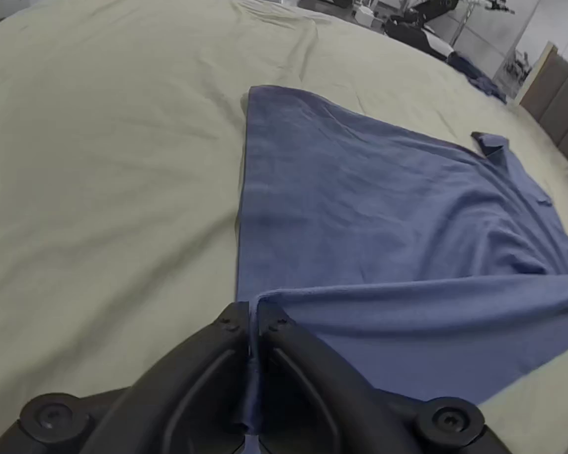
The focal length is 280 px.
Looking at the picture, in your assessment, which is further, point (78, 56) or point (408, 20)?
point (408, 20)

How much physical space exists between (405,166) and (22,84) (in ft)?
1.697

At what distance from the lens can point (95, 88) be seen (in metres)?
0.254

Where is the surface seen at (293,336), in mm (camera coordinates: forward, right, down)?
(89, 4, 36)

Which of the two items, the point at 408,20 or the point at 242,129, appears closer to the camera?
the point at 242,129

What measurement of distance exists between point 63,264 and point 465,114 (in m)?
0.756

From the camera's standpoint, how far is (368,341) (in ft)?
0.553

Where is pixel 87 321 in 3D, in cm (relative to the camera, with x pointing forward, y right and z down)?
(14.2, -12.0, 6.5)

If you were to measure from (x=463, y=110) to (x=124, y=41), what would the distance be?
0.730 meters

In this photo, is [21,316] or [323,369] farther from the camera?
[21,316]

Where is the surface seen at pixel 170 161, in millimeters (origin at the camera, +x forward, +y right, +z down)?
(228, -100, -57)

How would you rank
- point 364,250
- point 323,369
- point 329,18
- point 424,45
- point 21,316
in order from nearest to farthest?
point 323,369
point 21,316
point 364,250
point 329,18
point 424,45

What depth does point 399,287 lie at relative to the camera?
0.174 m

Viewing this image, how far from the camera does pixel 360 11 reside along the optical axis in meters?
2.599

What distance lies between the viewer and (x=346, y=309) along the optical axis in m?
0.164

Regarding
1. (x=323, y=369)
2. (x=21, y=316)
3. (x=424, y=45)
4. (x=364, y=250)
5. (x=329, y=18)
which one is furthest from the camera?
(x=424, y=45)

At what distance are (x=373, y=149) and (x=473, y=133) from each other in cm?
32.9

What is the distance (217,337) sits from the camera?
88mm

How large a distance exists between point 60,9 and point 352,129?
73.2 centimetres

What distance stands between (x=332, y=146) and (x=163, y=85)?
0.707ft

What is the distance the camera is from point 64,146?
0.202 metres

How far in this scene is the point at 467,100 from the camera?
0.621 m

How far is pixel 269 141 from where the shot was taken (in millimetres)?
267
